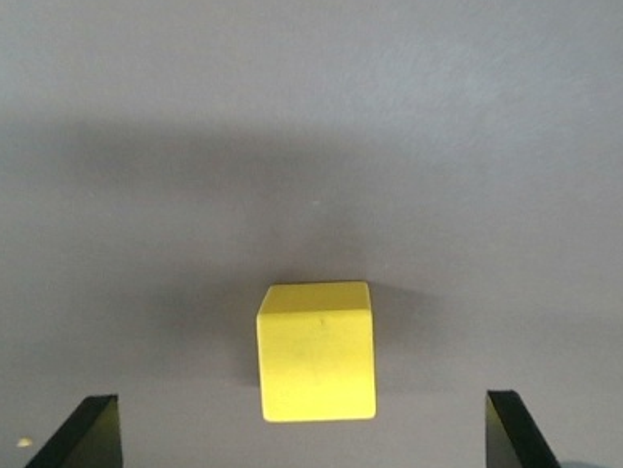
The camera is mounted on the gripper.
Prompt: distance from camera to pixel (85, 214)? No need to be exact. Spell it out.
Response: Three hundred thirteen millimetres

Prompt: How far does the yellow block @ (317, 353) lie from the point of view of this shot? No need to be exact. Spell it out.
Response: Two hundred sixty-two millimetres

Prompt: what depth is pixel (336, 225) at
No need to be exact. Spell it out.
Response: Three hundred six millimetres

Prompt: What's the z-distance of pixel (386, 163) from the camera? No need to be exact. Spell it out.
Response: Two hundred ninety-eight millimetres

Prompt: What is the depth value of pixel (432, 55)? No need to be exact. Spell it out.
Response: Two hundred eighty-seven millimetres

